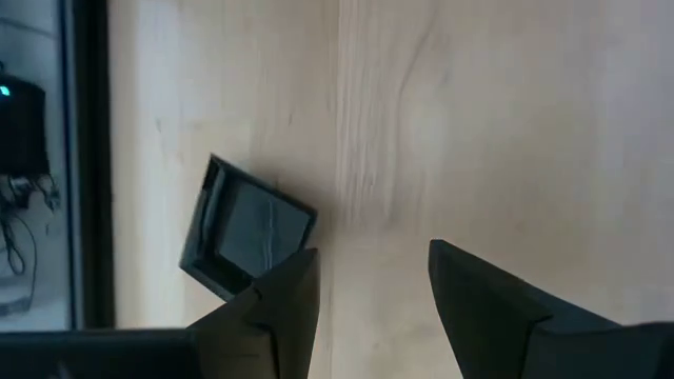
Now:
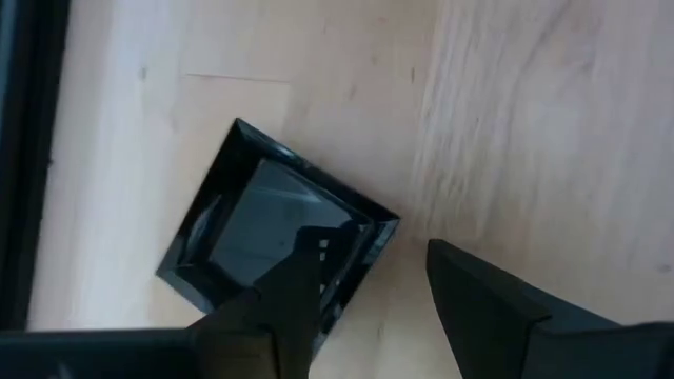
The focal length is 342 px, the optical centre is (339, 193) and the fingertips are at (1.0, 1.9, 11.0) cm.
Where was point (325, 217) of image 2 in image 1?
[287, 213]
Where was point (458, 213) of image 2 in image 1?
[371, 200]
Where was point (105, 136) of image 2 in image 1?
[142, 172]
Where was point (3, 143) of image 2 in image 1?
[83, 186]
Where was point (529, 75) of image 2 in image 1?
[406, 95]
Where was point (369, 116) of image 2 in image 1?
[303, 137]
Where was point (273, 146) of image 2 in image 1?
[240, 171]
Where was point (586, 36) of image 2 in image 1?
[440, 55]
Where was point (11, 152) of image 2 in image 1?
[88, 191]
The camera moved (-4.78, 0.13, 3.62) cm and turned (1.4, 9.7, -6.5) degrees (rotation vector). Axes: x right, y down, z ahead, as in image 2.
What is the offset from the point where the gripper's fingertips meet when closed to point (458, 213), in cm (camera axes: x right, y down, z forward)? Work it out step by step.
In image 1: (371, 200)
Lens distortion: small
Without the rotation = (371, 200) rotated by (-1.4, -9.7, 6.5) degrees = (312, 209)
Disparity in x = 312 - 458 = -146 px
Pixels from centre = 312 - 339 = -27 px
Depth = (focal length · move right - pixels from centre · move ahead) / disparity = (342 · (-4.78) - (-27) · 3.62) / (-146) = (-1634.76 - (-97.74)) / (-146) = -1537.02 / (-146) = 10.5 cm
Right of the camera = (x - centre x) · depth / focal length = (458 - 339) · 10.5 / 342 = 3.7 cm
Down from the camera = (y - centre y) · depth / focal length = (213 - 193) · 10.5 / 342 = 0.6 cm
Offset = (right, down, depth) - fingertips = (3.7, 0.6, 10.5) - (1.0, 1.9, 11.0) = (2.7, -1.3, -0.5) cm
Would closing now pinch that exact spot? maybe
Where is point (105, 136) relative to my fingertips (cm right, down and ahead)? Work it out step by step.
In image 1: (142, 172)
Lens distortion: small
Without the rotation = (142, 172) rotated by (-1.4, -9.7, 6.5) degrees = (60, 150)
Disparity in x = 60 - 105 = -45 px
Pixels from centre = 60 - 339 = -279 px
Depth = (focal length · move right - pixels from centre · move ahead) / disparity = (342 · (-4.78) - (-279) · 3.62) / (-45) = (-1634.76 - (-1009.98)) / (-45) = -624.78 / (-45) = 13.9 cm
Right of the camera ≈ -9.7 cm
Down from the camera ≈ -2.3 cm
Offset = (right, down, depth) - fingertips = (-9.7, -2.3, 13.9) - (1.0, 1.9, 11.0) = (-10.7, -4.2, 2.9) cm
Would closing now pinch that exact spot? no
